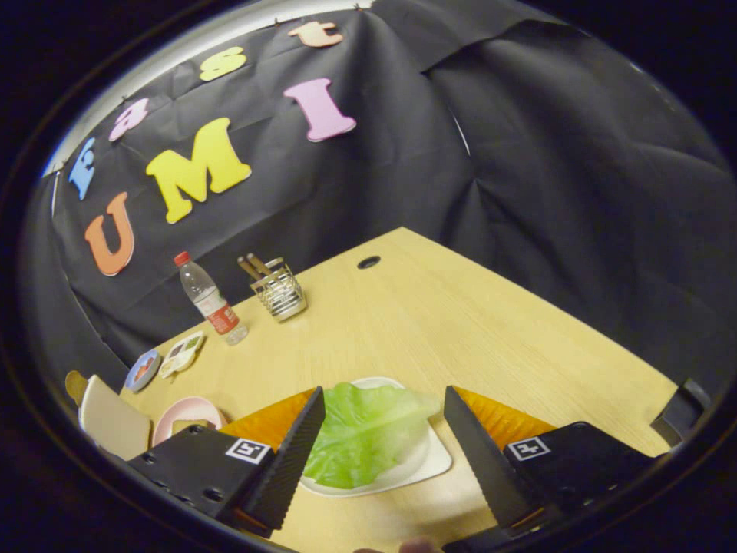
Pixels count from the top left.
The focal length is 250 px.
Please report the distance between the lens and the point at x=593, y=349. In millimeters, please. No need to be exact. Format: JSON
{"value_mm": 165}
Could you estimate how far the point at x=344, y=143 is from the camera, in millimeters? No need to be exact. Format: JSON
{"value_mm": 711}
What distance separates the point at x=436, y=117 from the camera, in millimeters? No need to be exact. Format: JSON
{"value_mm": 702}
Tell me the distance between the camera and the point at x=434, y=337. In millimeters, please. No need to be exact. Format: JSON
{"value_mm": 291}
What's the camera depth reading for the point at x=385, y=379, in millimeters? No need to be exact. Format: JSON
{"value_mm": 243}
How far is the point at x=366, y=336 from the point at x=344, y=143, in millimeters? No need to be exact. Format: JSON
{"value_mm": 716}
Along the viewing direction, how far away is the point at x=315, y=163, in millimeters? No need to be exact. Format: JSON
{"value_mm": 717}
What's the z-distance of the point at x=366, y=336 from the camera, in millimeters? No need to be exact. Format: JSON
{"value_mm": 339}
